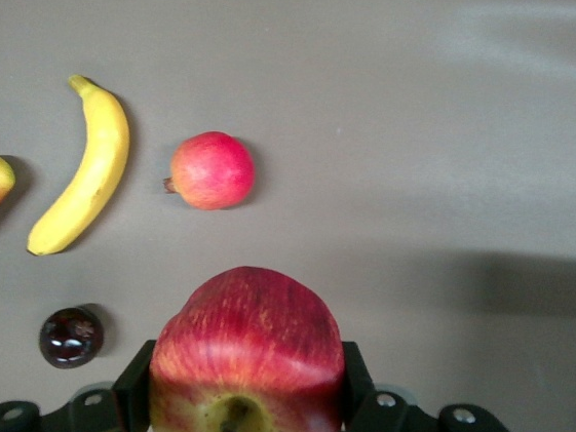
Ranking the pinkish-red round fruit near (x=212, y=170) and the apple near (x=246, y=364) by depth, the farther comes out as the pinkish-red round fruit.
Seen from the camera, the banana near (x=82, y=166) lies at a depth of 0.384 meters.
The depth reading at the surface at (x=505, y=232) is 0.434 meters.
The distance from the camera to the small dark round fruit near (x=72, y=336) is 0.383 meters.
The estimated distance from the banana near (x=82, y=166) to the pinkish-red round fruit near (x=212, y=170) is 0.138 meters.
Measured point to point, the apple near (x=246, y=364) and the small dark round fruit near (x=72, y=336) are 0.345 meters apart.
